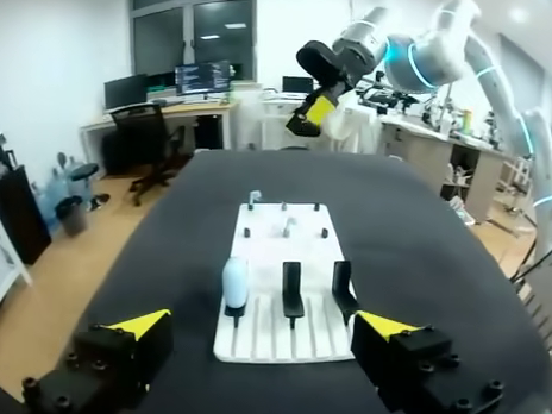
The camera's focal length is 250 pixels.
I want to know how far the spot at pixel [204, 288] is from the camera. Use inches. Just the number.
11.4
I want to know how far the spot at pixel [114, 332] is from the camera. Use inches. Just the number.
2.8
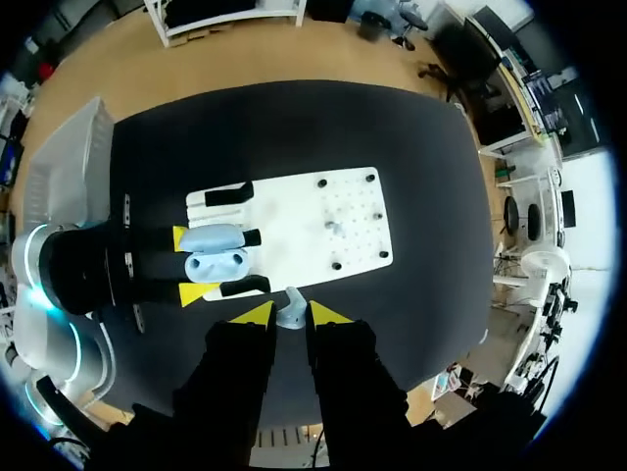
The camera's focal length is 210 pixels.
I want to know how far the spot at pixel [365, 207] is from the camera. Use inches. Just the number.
12.2
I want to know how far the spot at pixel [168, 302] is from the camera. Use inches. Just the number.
10.2
